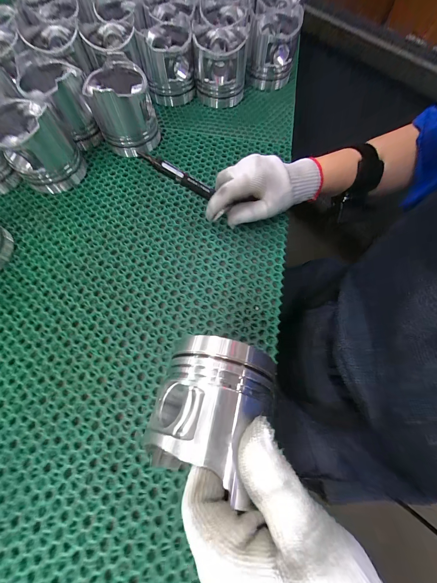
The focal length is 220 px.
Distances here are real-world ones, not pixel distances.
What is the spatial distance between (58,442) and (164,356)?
12.7 cm

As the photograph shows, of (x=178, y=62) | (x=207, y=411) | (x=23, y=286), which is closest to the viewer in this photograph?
(x=207, y=411)

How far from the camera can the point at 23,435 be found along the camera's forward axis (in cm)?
21.7

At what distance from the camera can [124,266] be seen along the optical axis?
0.284 meters

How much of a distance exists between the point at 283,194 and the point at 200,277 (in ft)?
0.478

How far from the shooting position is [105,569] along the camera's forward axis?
7.23 inches

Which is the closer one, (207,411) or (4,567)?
(207,411)

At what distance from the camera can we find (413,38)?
796 mm

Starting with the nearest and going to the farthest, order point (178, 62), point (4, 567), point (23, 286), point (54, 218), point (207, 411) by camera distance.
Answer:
point (207, 411) → point (4, 567) → point (23, 286) → point (54, 218) → point (178, 62)

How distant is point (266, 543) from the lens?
106mm

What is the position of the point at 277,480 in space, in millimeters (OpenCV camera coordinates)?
(31, 99, 113)

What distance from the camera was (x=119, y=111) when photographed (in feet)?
0.976

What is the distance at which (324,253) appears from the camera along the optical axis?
2.627 feet

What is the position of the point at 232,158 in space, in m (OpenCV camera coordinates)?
(0.023, -0.220, 0.359)

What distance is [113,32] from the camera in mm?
362

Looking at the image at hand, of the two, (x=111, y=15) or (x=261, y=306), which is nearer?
(x=261, y=306)

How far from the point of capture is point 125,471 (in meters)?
0.208

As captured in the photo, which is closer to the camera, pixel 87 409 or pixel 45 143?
pixel 87 409

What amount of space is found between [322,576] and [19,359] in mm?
309

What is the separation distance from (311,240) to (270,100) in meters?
0.462

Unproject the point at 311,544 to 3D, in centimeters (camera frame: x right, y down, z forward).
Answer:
(4.2, 11.2, 9.6)

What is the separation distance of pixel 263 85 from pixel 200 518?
62.5 cm

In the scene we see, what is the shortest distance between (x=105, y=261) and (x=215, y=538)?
0.284 meters
